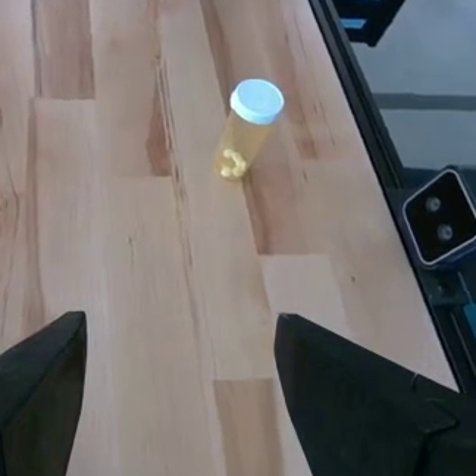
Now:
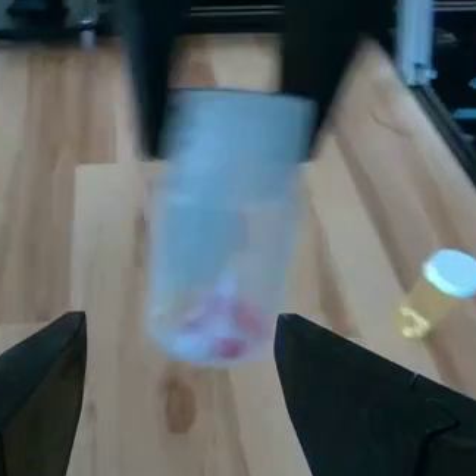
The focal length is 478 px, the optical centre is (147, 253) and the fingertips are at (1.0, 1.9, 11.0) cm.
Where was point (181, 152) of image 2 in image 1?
out of view
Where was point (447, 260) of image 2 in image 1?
[251, 88]
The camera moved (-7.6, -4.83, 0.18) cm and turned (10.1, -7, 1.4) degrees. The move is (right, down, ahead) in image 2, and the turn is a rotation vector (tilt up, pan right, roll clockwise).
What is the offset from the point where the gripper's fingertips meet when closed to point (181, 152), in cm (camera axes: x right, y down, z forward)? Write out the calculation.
In image 1: out of view, so can't triangulate
Depth ≈ 11.0 cm
Right of the camera = (x - centre x) * depth / focal length = (181 - 147) * 11.0 / 478 = 0.8 cm
Down from the camera = (y - centre y) * depth / focal length = (152 - 253) * 11.0 / 478 = -2.3 cm
Offset = (right, down, depth) - fingertips = (0.8, -2.3, 11.0) - (1.0, 1.9, 11.0) = (-0.2, -4.2, 0.0) cm
Between the fingers? no
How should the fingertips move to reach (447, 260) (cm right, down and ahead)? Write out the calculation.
In image 1: (251, 88)
Lens distortion: small
Without the rotation = (251, 88) rotated by (-10.1, 7, -1.4) degrees = (305, 171)
Parallax in x = 305 - 447 = -142 px
Pixels from centre = 305 - 147 = 158 px
Depth = (focal length * move right - pixels from centre * move ahead) / parallax = (478 * (-7.6) - 158 * 0.18) / (-142) = (-3632.8 - 28.44) / (-142) = -3661.24 / (-142) = 25.8 cm
Right of the camera ≈ 16.4 cm
Down from the camera ≈ 0.4 cm
Offset = (right, down, depth) - fingertips = (16.4, 0.4, 25.8) - (1.0, 1.9, 11.0) = (15.4, -1.5, 14.8) cm
Between the fingers? no
